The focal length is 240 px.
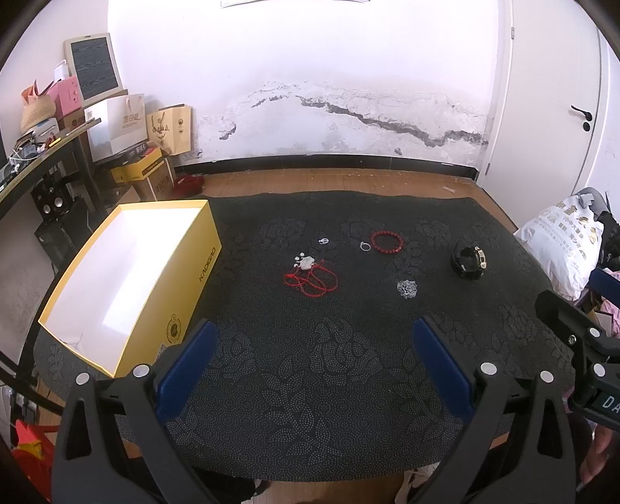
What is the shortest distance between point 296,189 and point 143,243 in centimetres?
112.0

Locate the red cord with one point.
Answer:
[311,280]

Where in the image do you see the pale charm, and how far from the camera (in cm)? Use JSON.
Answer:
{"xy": [306, 262], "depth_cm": 40.8}

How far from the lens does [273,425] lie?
0.226 metres

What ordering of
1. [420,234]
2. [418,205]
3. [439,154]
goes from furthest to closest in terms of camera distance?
[439,154], [418,205], [420,234]

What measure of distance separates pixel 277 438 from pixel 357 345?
0.163 m

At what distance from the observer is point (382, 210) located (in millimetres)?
528

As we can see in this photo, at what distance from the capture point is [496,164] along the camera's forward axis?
4.350 feet

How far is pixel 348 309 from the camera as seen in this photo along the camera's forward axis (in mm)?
346

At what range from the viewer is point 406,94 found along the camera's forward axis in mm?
1283

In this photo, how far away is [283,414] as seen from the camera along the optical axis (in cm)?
23.7

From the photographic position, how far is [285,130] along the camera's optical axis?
1482 millimetres

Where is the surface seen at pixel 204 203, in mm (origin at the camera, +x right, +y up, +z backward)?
(-175, 81, -366)

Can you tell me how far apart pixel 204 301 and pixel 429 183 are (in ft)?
5.573

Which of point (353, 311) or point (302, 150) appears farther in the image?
point (302, 150)

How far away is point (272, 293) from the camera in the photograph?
0.370 m

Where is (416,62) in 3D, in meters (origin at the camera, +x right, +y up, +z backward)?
(0.702, 1.253, -1.105)

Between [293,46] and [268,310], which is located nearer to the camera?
[268,310]

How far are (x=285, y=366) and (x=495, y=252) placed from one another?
19.37 inches

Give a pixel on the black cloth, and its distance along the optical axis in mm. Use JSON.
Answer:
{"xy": [311, 389], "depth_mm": 261}
